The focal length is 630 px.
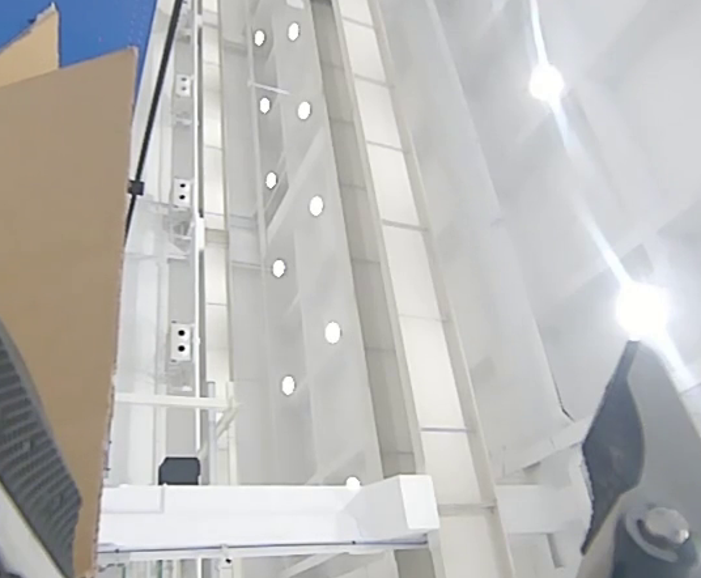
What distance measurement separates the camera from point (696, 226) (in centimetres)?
414.6

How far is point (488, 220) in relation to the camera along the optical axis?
211.18 inches

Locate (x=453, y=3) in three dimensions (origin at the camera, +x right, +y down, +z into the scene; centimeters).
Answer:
(96.5, -270.0, 603.8)

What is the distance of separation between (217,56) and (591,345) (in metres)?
6.006

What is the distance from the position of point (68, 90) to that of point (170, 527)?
569.3cm

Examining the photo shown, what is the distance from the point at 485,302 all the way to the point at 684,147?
186.4 centimetres

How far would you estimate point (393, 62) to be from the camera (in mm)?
6559

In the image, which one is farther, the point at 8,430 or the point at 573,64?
the point at 573,64

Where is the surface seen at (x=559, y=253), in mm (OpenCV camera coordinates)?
(1592, -273, 4905)

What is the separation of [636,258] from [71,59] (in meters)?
3.733

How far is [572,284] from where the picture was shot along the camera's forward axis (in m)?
4.787

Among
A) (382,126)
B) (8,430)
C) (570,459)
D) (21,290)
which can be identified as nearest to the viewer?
(8,430)

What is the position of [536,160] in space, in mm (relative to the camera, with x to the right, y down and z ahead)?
(1482, -1026, 5126)

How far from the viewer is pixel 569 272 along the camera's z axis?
481.5 cm

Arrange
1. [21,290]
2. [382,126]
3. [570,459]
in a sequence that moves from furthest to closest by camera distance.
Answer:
1. [382,126]
2. [570,459]
3. [21,290]

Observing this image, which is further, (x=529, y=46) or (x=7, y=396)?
(x=529, y=46)

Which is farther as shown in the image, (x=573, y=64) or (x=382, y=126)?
(x=382, y=126)

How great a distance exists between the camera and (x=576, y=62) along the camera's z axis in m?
4.888

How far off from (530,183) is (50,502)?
210.46 inches

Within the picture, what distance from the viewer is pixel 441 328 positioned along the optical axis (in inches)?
223.54

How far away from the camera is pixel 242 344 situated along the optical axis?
23.605ft

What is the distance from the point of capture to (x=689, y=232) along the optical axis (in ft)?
13.687

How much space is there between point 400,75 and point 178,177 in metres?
2.792
